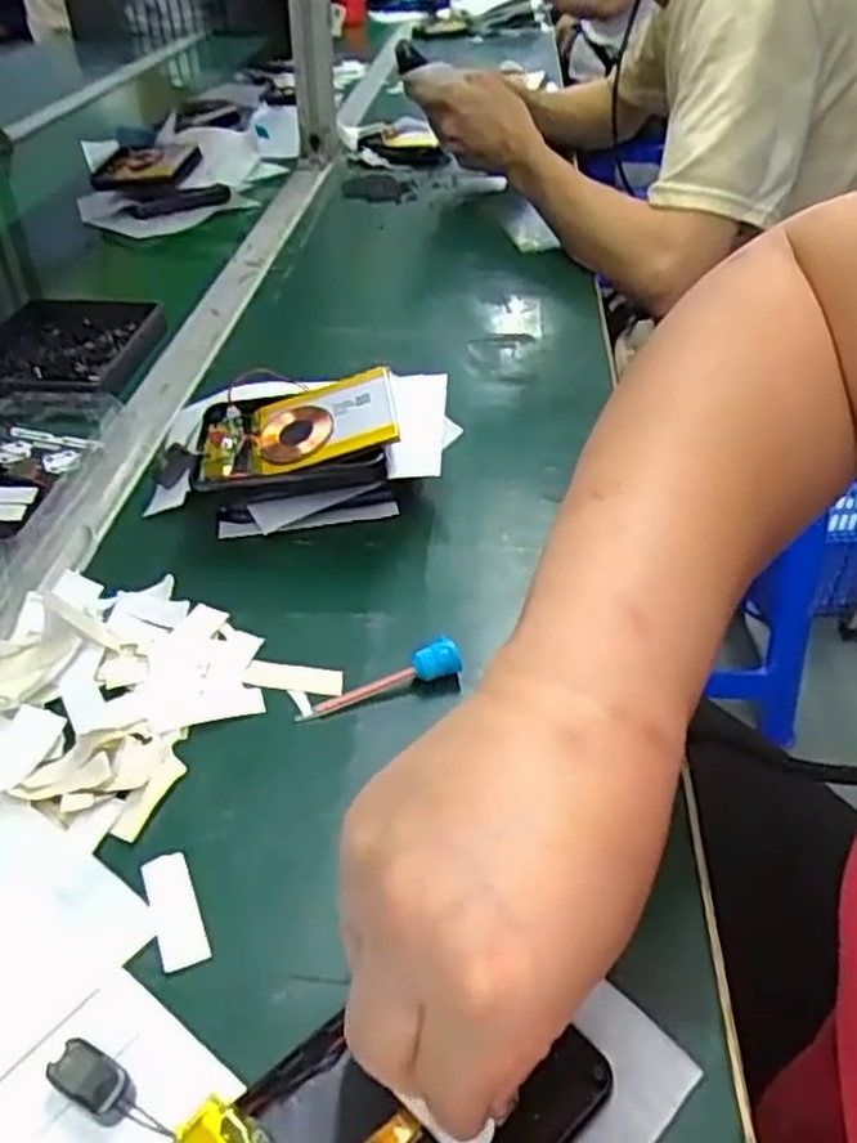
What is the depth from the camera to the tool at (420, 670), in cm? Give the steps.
Edges: (297, 720), (462, 672)
Physical size parallel to the image plane ~ 7.7 cm
Size in pixels = sqrt((462 - 297)**2 + (720 - 672)**2) = 172 px
Focal length ~ 880 px
Distance from the camera = focal length * physical size / size in pixels = 880 * 7.7 / 172 = 39.4 cm
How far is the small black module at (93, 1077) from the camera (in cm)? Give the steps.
Edges: (49, 1063), (113, 1110)
Physical size parallel to the image plane ~ 2.4 cm
Size in pixels = sqrt((113 - 49)**2 + (1110 - 1063)**2) = 79 px
Distance from the camera = focal length * physical size / size in pixels = 880 * 2.4 / 79 = 26.7 cm
